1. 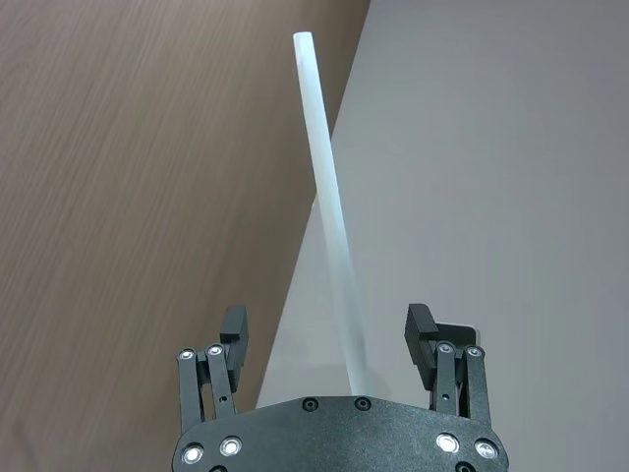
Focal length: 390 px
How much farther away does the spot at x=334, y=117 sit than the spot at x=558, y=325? By about 11 inches.
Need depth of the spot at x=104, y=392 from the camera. 19 inches, roughly.
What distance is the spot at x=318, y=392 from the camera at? I'd estimate 33 inches.
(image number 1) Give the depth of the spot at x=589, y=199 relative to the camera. Close to 31 inches.
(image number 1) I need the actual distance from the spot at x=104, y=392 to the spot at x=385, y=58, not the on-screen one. Roughly 38 inches.
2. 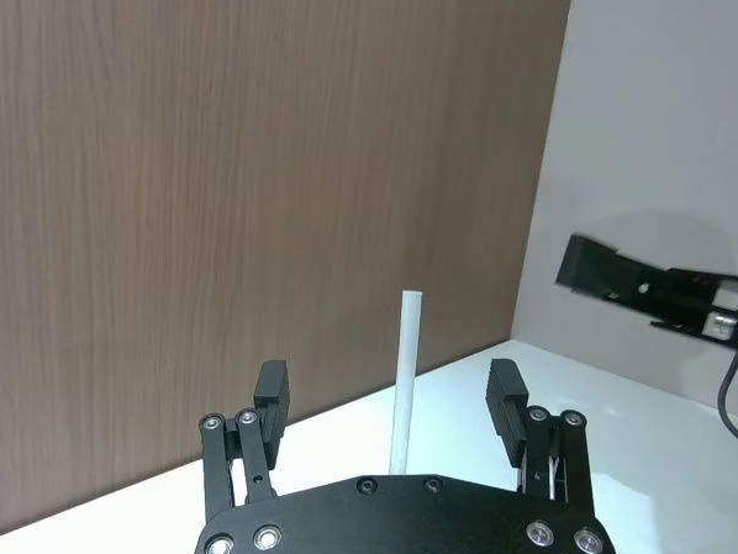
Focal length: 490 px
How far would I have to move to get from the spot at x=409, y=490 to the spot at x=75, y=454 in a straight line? roughly 12 inches
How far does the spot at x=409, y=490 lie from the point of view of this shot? The depth is 5 inches.
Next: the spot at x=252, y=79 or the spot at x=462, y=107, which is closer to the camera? The spot at x=252, y=79, it seems.
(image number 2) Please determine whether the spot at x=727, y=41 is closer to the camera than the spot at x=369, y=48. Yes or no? No.
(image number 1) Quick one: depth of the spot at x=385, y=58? 40 inches or so.
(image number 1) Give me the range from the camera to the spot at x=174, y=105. About 19 inches from the camera.
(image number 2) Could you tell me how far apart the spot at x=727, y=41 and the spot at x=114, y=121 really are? Best guess: 29 inches.
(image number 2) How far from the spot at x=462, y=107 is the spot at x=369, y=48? It comes to 7 inches.
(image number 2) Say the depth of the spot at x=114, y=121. It's about 12 inches away.
